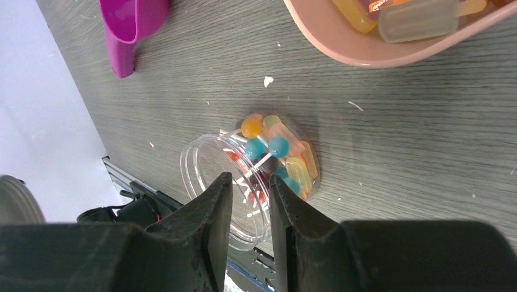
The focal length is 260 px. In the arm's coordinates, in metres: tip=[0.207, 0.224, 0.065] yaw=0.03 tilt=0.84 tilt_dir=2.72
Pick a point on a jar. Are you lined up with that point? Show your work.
Jar: pixel (259, 147)
Where the gripper would land, going straight down: (292, 155)
Error right in the image ≈ -0.023 m
Error up in the image ≈ -0.001 m
Image right, in the arm's axes = (cos(yaw), sin(yaw)) = (cos(0.03), sin(0.03)) = (1.000, 0.030)
Image up, in the arm's axes = (-sin(yaw), cos(yaw)) = (-0.030, 1.000)
Move = error right * image right + error up * image up = -0.023 * (1.000, 0.030) + (-0.001) * (-0.030, 1.000) = (-0.023, -0.002) m
Goal = tip + move = (0.207, 0.224) + (-0.023, -0.002) = (0.184, 0.222) m
Distance to move = sqrt((-0.023)^2 + (-0.002)^2) = 0.023 m
Lined up (within 0.02 m)? 0.023 >= 0.02, so no
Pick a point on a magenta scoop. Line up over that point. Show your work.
Magenta scoop: pixel (137, 22)
Where the gripper would land, going straight down: (292, 155)
Error right in the image ≈ -0.127 m
Error up in the image ≈ 0.073 m
Image right, in the arm's axes = (cos(yaw), sin(yaw)) = (cos(0.03), sin(0.03)) = (1.000, 0.030)
Image up, in the arm's axes = (-sin(yaw), cos(yaw)) = (-0.030, 1.000)
Move = error right * image right + error up * image up = -0.127 * (1.000, 0.030) + 0.073 * (-0.030, 1.000) = (-0.129, 0.069) m
Goal = tip + move = (0.207, 0.224) + (-0.129, 0.069) = (0.078, 0.293) m
Distance to move = sqrt((-0.129)^2 + 0.069^2) = 0.146 m
Lined up before the move (within 0.02 m)? 0.146 >= 0.02, so no
